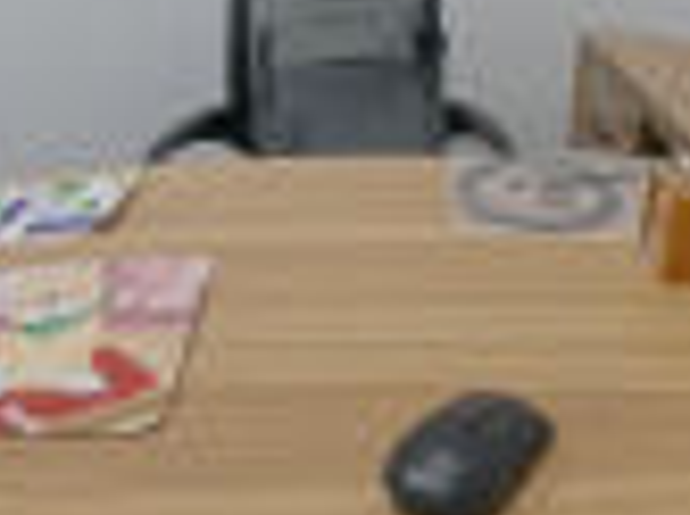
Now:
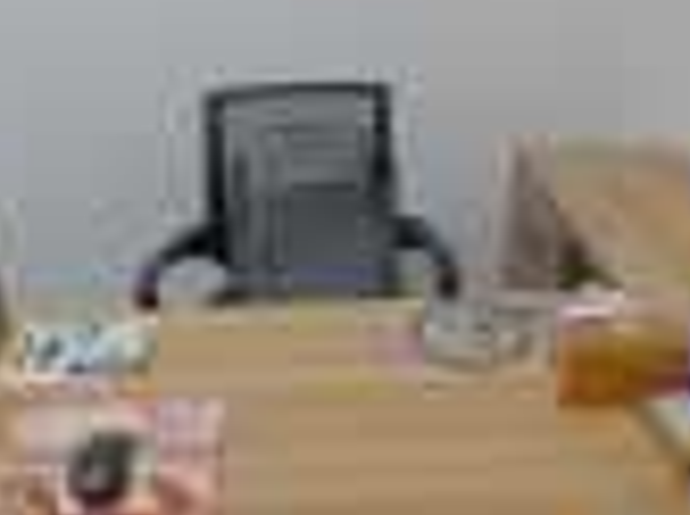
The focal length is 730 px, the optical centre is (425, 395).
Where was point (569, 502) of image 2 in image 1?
[684, 400]
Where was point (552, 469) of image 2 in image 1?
[658, 356]
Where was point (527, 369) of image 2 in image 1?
[613, 235]
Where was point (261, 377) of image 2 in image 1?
[264, 232]
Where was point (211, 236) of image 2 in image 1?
[233, 119]
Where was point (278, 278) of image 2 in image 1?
[305, 158]
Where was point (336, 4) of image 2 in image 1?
out of view
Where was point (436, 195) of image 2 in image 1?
[487, 93]
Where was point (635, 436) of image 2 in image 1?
out of view
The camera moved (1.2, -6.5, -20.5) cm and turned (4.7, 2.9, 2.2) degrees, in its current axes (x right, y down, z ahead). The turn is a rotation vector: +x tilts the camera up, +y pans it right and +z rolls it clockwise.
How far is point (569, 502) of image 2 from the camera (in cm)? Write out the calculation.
Same point in image 1: (684, 400)
Lens distortion: too large to triangulate
Depth ≈ 66.3 cm
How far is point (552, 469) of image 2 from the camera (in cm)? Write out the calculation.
Same point in image 1: (658, 356)
Lens distortion: too large to triangulate
Depth ≈ 70.1 cm
